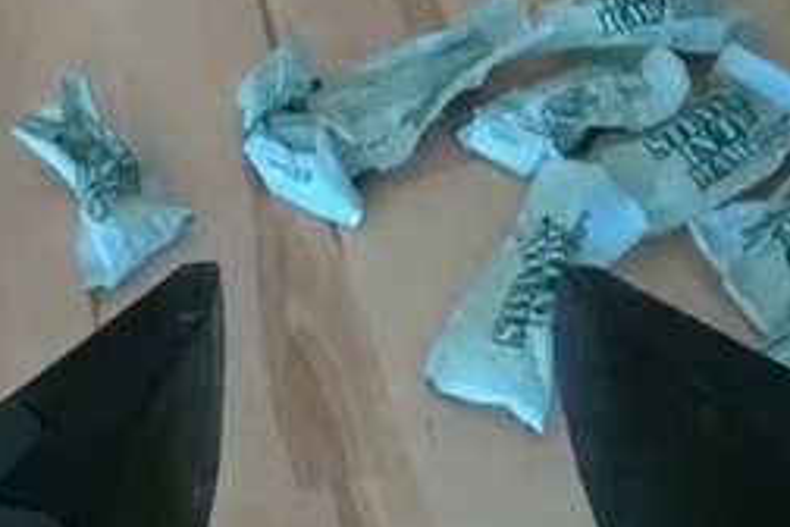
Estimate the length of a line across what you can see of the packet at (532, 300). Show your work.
Real span ≈ 5.7 cm
Endpoints: (479, 402), (600, 171)
Span in pixels = √((600 − 479)² + (402 − 171)²) = 261 px
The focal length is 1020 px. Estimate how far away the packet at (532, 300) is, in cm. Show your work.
Distance = focal length × real span / span in pixels = 1020 × 5.7 / 261 = 22.3 cm
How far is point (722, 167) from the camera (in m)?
0.227
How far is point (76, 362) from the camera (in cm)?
8.1
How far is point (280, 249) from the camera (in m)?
0.227
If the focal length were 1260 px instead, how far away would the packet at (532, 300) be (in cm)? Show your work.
Distance = focal length × real span / span in pixels = 1260 × 5.7 / 261 = 27.5 cm
